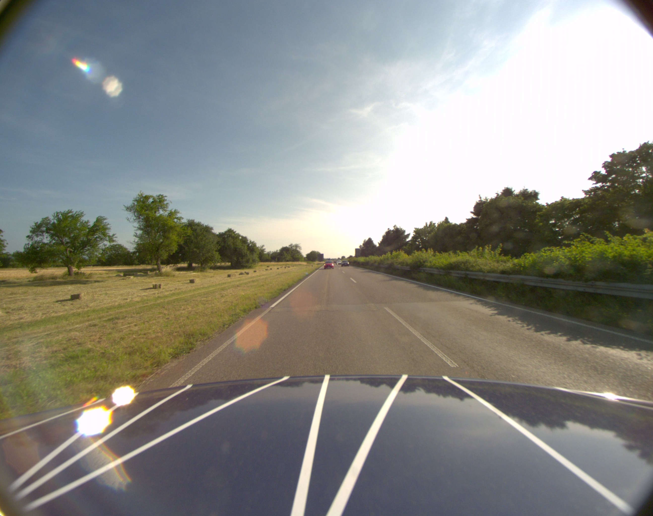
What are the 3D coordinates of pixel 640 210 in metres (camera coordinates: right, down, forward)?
(25.26, -4.06, 18.55)

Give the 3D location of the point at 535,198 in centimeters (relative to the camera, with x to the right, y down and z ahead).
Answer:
(3132, -934, 3447)

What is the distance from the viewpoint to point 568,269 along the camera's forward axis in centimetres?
581

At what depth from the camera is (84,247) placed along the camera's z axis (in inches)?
1028

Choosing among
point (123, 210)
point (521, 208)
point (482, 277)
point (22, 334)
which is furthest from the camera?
point (521, 208)

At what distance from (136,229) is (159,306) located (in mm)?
21403

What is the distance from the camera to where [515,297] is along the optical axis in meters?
7.63

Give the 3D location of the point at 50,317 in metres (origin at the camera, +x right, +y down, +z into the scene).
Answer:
(-10.20, 2.09, 8.44)

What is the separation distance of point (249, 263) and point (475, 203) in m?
50.0

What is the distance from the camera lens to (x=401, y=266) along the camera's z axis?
2059 centimetres

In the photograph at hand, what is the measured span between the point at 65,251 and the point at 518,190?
199 feet

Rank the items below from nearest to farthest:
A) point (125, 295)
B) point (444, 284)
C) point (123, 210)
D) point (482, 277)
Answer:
point (482, 277) < point (444, 284) < point (125, 295) < point (123, 210)

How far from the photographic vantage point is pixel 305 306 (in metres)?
8.37

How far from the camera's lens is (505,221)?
31.4m

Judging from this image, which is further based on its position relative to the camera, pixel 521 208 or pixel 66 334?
pixel 521 208

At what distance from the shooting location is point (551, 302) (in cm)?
667

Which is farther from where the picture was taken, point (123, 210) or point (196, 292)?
point (123, 210)

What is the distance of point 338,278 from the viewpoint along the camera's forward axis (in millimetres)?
19780

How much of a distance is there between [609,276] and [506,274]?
9.44 feet

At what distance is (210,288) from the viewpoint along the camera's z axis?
655 inches

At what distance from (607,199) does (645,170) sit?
2.94 m

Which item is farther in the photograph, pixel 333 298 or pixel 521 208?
pixel 521 208

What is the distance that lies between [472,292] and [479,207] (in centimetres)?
3986
